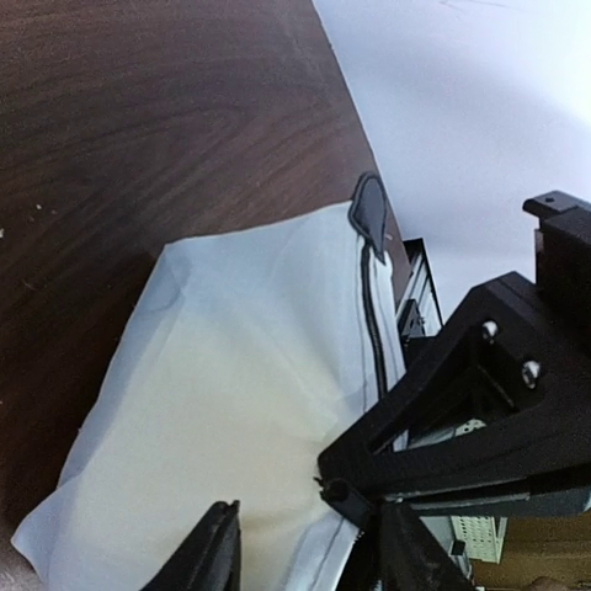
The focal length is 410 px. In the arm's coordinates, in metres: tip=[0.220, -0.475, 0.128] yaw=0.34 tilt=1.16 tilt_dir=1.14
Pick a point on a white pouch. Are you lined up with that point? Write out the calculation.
White pouch: pixel (241, 368)
Where the gripper would land if lowered straight down: (274, 517)
Offset right in the picture ≈ 0.010 m, after correcting for the viewing angle (in raw pixels, the point is left of the landing spot)
Offset up in the picture ≈ 0.043 m
Picture right, in the arm's axes = (cos(yaw), sin(yaw)) = (cos(0.34), sin(0.34)) = (0.943, 0.333)
Picture up, in the arm's axes = (-sin(yaw), cos(yaw)) = (-0.333, 0.943)
Move = offset right · picture right + offset up · picture up = 0.010 · (0.943, 0.333) + 0.043 · (-0.333, 0.943) = (-0.005, 0.044) m
Target = tip + move = (0.220, -0.475) + (-0.005, 0.044) = (0.215, -0.431) m
Distance to move = √((-0.005)² + 0.044²) = 0.044 m
Lined up (within 0.02 m)? 0.044 ≥ 0.02, so no
